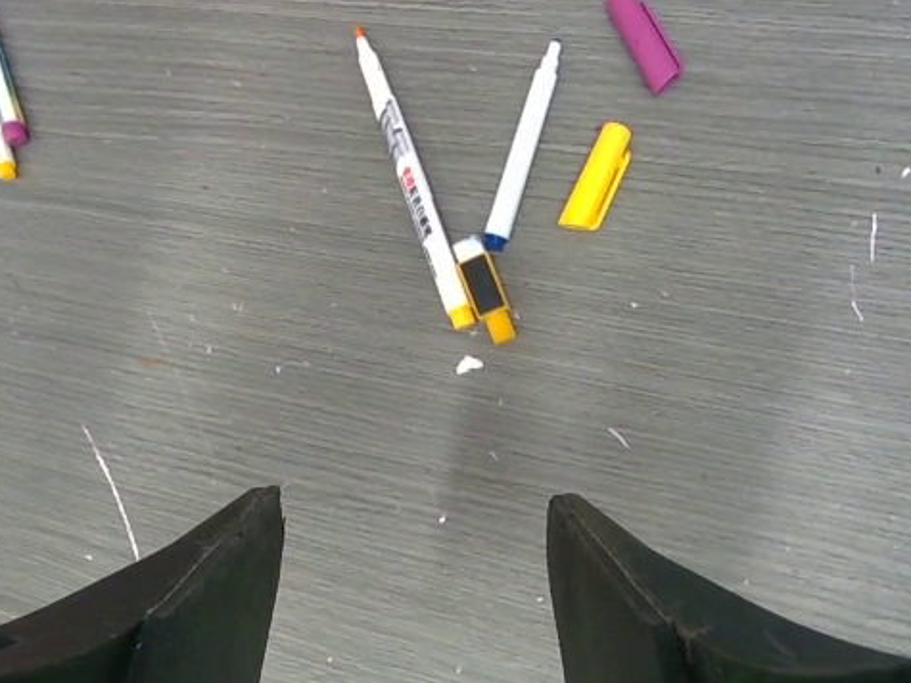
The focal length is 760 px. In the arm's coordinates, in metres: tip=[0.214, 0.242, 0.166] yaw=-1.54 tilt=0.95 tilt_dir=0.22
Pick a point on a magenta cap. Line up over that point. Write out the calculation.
Magenta cap: at (635, 23)
Where the gripper would land: (520, 481)
Offset right in the picture ≈ 0.047 m
Offset up in the picture ≈ 0.171 m
Picture right, in the arm's axes = (cos(yaw), sin(yaw)) = (cos(-1.54), sin(-1.54)) = (0.031, -1.000)
Picture up, in the arm's axes = (-sin(yaw), cos(yaw)) = (1.000, 0.031)
Move = offset right * picture right + offset up * picture up = 0.047 * (0.031, -1.000) + 0.171 * (1.000, 0.031) = (0.172, -0.042) m
New position = tip + move = (0.214, 0.242) + (0.172, -0.042) = (0.386, 0.200) m
Distance to move = sqrt(0.172^2 + (-0.042)^2) = 0.177 m
Lined up to begin with (within 0.02 m)? 0.177 >= 0.02, so no
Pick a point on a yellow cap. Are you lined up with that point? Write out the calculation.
Yellow cap: at (597, 183)
Where the gripper would land: (520, 481)
Offset right in the picture ≈ 0.032 m
Offset up in the picture ≈ 0.112 m
Picture right, in the arm's axes = (cos(yaw), sin(yaw)) = (cos(-1.54), sin(-1.54)) = (0.031, -1.000)
Picture up, in the arm's axes = (-sin(yaw), cos(yaw)) = (1.000, 0.031)
Move = offset right * picture right + offset up * picture up = 0.032 * (0.031, -1.000) + 0.112 * (1.000, 0.031) = (0.113, -0.029) m
New position = tip + move = (0.214, 0.242) + (0.113, -0.029) = (0.327, 0.213) m
Distance to move = sqrt(0.113^2 + (-0.029)^2) = 0.117 m
Lined up (within 0.02 m)? 0.117 >= 0.02, so no
